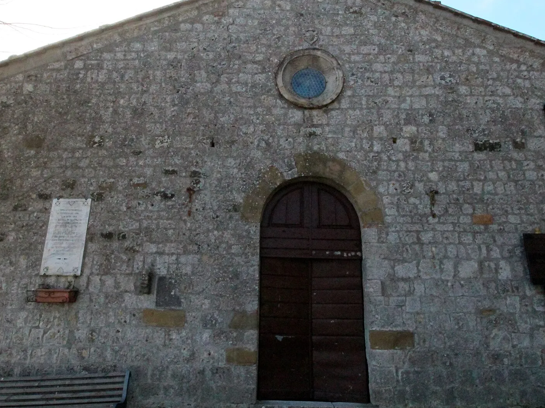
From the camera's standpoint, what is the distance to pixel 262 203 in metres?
5.51

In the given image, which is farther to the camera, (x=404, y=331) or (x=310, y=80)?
(x=310, y=80)

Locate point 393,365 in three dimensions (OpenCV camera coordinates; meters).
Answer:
(1.50, 2.00, 5.09)

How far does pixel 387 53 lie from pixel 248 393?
5197mm

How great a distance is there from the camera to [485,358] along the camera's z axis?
5091 mm

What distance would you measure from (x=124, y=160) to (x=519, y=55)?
613 cm

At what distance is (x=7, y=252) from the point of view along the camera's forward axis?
17.8 feet

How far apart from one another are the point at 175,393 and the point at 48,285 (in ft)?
7.19

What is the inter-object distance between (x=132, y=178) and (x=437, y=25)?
5.20m

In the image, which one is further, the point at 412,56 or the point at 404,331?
the point at 412,56

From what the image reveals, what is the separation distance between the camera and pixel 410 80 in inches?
236

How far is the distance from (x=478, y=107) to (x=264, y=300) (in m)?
4.19

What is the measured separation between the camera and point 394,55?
6.11 metres

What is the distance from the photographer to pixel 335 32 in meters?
6.22

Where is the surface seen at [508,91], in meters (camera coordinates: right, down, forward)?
(3.51, -1.69, 5.98)

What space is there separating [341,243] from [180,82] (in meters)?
3.37

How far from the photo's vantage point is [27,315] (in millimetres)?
5210

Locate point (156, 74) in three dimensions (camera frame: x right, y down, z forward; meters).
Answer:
(-1.77, -1.98, 6.03)

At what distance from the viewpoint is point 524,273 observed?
534 cm

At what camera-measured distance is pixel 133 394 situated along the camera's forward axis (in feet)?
16.3
